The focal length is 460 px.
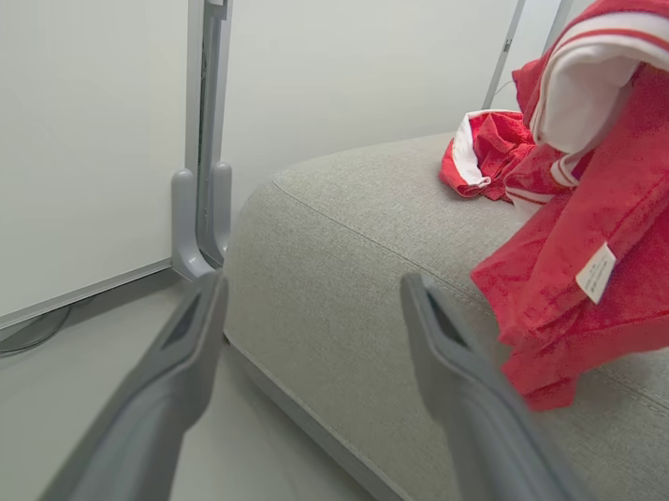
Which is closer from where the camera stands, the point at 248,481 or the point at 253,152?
the point at 248,481

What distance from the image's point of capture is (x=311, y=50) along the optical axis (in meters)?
0.83

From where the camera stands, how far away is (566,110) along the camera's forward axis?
24.0cm

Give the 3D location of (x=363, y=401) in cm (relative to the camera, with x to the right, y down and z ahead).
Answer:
(2.8, 14.7, 44.5)

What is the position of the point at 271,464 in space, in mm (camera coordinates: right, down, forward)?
(-80, 275, 583)

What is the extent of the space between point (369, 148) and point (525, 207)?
248 mm

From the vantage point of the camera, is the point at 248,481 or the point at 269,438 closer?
the point at 248,481

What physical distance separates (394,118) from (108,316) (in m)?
0.80

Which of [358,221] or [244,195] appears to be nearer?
[358,221]

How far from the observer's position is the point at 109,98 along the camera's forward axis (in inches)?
23.56

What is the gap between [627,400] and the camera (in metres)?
0.31

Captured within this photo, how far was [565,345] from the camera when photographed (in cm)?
26.7

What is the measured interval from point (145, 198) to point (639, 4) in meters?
0.67

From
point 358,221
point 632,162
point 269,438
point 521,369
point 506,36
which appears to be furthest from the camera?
point 506,36

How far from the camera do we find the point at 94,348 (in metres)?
0.70

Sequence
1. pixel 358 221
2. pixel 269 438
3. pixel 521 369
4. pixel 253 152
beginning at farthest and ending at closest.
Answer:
pixel 253 152 > pixel 269 438 > pixel 358 221 > pixel 521 369

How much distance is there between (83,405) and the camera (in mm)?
608

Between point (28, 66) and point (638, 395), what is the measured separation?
0.67 m

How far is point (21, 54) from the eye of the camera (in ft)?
1.64

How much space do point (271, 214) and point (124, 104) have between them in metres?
0.29

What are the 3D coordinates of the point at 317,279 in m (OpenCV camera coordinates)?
(-0.017, 0.028, 0.457)

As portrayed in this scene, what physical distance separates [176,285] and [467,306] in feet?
2.11

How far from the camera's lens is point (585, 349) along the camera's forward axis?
0.26 metres
